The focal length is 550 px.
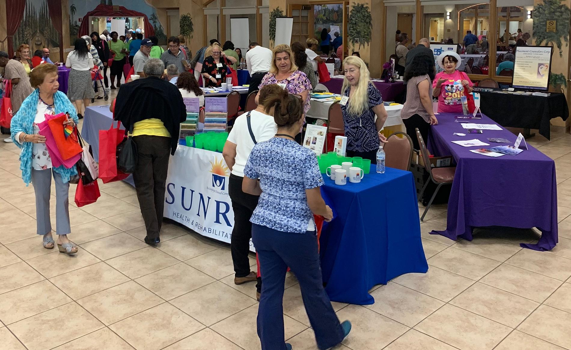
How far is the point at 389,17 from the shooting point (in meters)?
12.2

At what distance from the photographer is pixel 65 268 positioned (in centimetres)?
414

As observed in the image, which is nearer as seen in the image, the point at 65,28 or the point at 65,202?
the point at 65,202

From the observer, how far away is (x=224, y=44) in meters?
10.8

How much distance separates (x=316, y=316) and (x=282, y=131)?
3.17ft

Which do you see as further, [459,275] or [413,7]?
[413,7]

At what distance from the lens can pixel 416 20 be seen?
38.3 ft

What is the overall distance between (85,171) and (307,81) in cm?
211

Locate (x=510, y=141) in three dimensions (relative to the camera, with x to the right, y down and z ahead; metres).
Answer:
(2.08, -0.31, 5.13)

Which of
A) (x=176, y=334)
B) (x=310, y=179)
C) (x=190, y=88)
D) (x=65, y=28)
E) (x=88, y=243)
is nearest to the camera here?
(x=310, y=179)

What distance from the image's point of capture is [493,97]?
880cm

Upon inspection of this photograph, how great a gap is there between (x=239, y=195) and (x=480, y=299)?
1.70m

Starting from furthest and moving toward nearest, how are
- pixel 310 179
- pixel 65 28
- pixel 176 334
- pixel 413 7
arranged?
pixel 65 28
pixel 413 7
pixel 176 334
pixel 310 179

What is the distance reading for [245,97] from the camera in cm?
830

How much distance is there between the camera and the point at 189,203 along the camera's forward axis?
15.8 feet

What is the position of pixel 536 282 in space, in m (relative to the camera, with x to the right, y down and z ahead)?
(1.75, 0.75, 3.86)

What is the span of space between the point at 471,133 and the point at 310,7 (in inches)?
359

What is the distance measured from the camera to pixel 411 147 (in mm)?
4609

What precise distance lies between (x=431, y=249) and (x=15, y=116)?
11.0 feet

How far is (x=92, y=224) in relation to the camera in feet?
16.8

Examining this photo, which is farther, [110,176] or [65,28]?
[65,28]

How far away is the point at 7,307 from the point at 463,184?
3.46 metres

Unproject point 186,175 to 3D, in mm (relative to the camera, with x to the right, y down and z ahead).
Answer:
(-860, 8, 4797)
